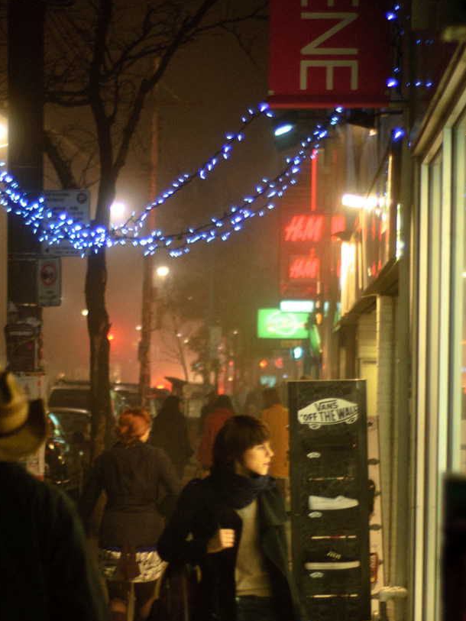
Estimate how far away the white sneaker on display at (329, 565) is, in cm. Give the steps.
Edge pixels: (305, 566), (360, 564)
True size ≈ 33.1 cm
Apparent size = √((360 - 305)² + (566 - 564)²) = 55 px
Focal length ≈ 1140 px
Depth = focal length × true size / apparent size = 1140 × 33.1 / 55 = 686.1 cm
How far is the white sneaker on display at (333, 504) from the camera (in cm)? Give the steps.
Edge pixels: (308, 502), (358, 502)
True size ≈ 30.0 cm
Apparent size = 358 - 308 = 50 px
Depth = focal length × true size / apparent size = 1140 × 30.0 / 50 = 684.0 cm
